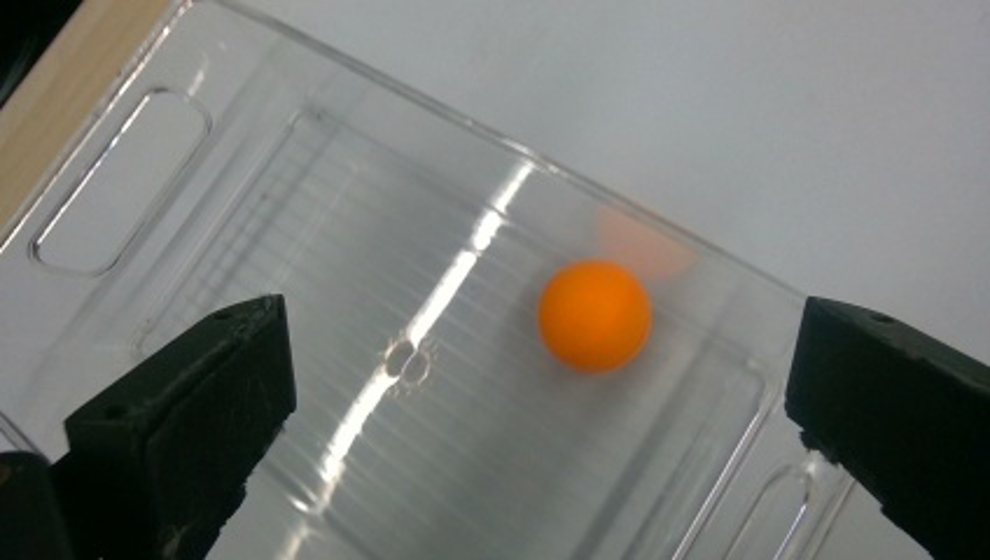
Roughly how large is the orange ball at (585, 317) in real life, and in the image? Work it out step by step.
Actual span ≈ 3.9 cm
Edges: (538, 317), (650, 317)
Span in pixels = 650 − 538 = 112 px
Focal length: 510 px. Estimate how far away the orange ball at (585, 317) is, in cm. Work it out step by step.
Depth = focal length × actual span / span in pixels = 510 × 3.9 / 112 = 17.8 cm
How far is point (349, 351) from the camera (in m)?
0.228
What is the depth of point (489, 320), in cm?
21.9
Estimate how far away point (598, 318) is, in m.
0.170
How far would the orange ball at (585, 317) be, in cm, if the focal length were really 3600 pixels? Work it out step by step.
Depth = focal length × actual span / span in pixels = 3600 × 3.9 / 112 = 125.4 cm
